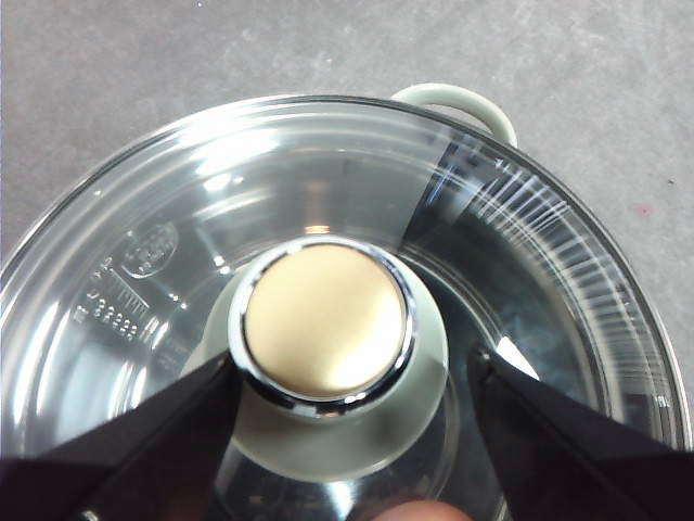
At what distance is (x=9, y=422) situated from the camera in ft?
0.542

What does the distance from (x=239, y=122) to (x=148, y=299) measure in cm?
9.0

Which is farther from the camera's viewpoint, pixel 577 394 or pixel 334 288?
pixel 577 394

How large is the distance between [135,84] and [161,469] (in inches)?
15.03

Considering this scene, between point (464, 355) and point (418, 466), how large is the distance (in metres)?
0.062

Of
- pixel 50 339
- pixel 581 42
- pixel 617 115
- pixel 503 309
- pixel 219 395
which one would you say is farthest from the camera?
pixel 581 42

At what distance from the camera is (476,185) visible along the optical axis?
8.70 inches

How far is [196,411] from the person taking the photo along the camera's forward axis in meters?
0.101

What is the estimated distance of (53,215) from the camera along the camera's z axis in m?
0.192

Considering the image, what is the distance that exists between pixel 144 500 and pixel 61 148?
36.2 cm

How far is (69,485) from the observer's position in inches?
2.54

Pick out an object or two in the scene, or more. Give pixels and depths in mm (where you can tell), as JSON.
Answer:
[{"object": "egg", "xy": [418, 510]}, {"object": "knob", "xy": [326, 319], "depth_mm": 122}, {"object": "glass lid", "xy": [521, 250]}]

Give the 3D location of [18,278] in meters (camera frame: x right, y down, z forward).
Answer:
(-0.124, 0.006, 0.182)

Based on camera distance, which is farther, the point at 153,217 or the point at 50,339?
the point at 153,217

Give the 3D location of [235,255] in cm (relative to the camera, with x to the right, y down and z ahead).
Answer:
(-5.9, -0.3, 24.5)

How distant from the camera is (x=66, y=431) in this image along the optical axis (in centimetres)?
18.4

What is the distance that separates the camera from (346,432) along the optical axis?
0.129 meters

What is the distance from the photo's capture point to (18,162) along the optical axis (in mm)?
363
